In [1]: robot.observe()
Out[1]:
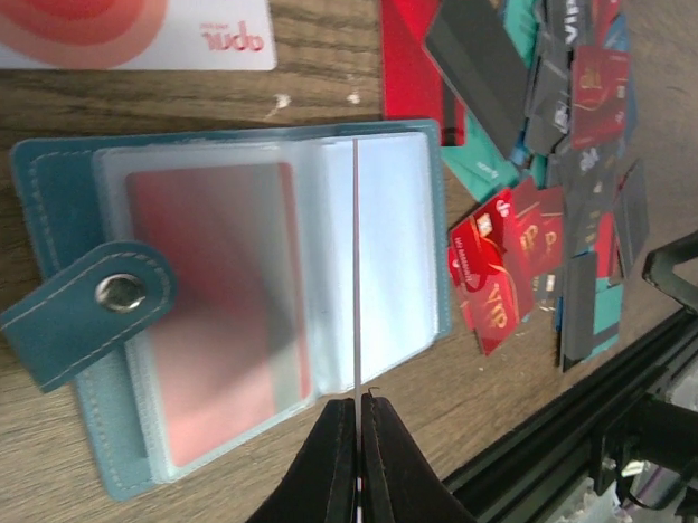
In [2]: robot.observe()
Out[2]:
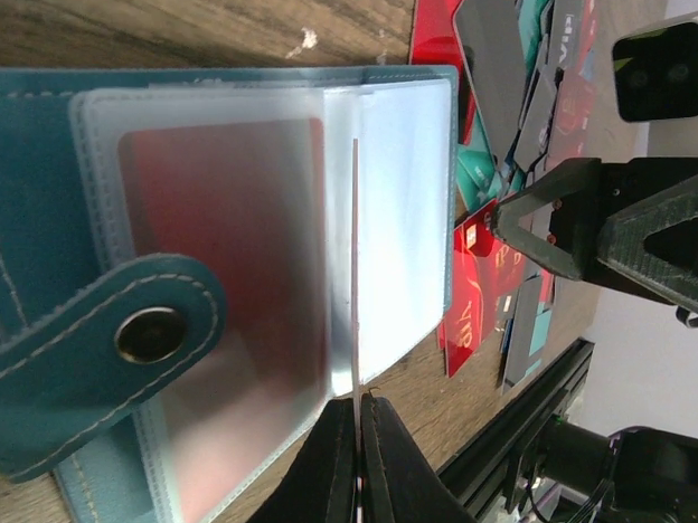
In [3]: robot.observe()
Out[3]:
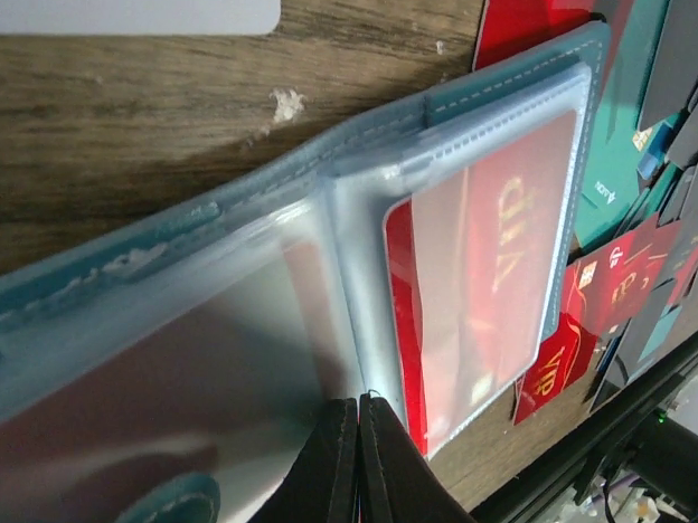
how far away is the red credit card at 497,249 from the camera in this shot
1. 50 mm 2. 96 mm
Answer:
2
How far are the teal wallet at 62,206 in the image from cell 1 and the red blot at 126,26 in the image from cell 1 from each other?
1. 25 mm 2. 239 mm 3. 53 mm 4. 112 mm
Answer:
3
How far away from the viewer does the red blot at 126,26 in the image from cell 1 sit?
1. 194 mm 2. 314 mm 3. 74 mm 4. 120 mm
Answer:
4
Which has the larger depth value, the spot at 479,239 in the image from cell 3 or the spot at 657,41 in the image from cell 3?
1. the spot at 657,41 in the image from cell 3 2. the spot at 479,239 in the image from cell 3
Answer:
1
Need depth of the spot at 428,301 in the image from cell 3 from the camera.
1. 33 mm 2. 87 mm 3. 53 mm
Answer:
2
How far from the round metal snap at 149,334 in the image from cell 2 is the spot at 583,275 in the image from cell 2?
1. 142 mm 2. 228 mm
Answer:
2
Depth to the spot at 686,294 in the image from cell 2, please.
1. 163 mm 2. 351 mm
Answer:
1
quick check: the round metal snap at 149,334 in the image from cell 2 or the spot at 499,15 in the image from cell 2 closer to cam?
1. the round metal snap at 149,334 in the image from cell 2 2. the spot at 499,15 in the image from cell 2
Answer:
1
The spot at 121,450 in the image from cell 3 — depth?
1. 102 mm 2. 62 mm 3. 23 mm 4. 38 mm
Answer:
2
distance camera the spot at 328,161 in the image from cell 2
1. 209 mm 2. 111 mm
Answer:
2
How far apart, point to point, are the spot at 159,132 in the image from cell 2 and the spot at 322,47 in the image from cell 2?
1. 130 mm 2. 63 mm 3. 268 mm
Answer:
2
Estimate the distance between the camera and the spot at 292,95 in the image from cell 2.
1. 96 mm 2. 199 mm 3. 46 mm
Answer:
1
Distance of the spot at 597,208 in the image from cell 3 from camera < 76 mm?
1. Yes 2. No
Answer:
2
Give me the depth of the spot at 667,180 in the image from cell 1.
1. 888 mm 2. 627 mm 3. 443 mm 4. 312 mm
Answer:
3
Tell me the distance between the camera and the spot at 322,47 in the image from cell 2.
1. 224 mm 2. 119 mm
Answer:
2
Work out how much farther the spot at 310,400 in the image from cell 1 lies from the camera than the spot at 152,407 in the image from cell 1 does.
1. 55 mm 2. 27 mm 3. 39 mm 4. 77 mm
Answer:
3
